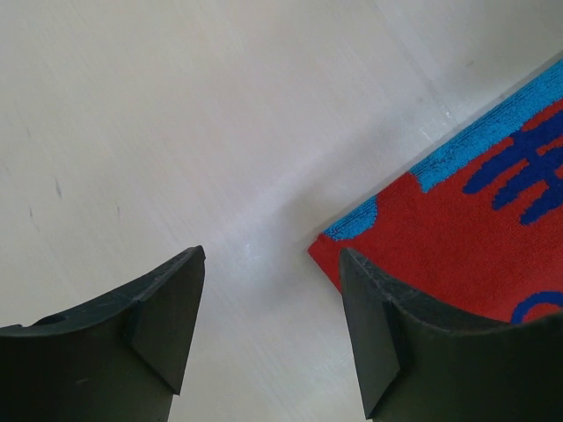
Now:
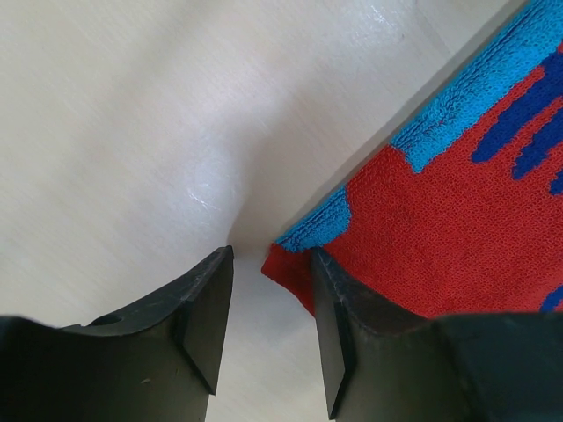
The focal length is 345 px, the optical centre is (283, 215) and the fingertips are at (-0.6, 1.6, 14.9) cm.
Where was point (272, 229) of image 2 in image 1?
[320, 218]
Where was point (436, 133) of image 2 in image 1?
[438, 167]
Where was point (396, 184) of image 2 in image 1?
[409, 197]
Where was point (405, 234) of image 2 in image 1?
[412, 235]
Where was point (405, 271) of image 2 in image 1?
[409, 264]
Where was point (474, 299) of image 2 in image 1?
[461, 297]
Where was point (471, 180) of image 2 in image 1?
[462, 205]
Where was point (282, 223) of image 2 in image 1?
[328, 217]
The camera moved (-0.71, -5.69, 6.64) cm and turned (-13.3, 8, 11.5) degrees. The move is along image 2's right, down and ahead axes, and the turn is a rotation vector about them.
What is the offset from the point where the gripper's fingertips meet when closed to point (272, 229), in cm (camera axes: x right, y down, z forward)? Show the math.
Same point in image 1: (320, 218)
Lens distortion: small
With the camera's turn undone = (320, 218) rotated by (13.3, -8, -11.5) degrees = (264, 134)
Shift in y = 134 - 229 = -95 px
Pixels from centre = 134 - 215 = -81 px
Depth = (focal length · move down - pixels from centre · move ahead) / shift = (345 · (-5.69) - (-81) · 6.64) / (-95) = (-1963.05 - (-537.84)) / (-95) = -1425.21 / (-95) = 15.0 cm
Right of the camera = (x - centre x) · depth / focal length = (272 - 283) · 15.0 / 345 = -0.5 cm
Down from the camera = (y - centre y) · depth / focal length = (229 - 215) · 15.0 / 345 = 0.6 cm
From the fingertips = (right, down, depth) - fingertips = (-0.5, 0.6, 15.0) - (-0.6, 1.6, 14.9) = (0.1, -1.0, 0.1) cm
Between the fingers? maybe
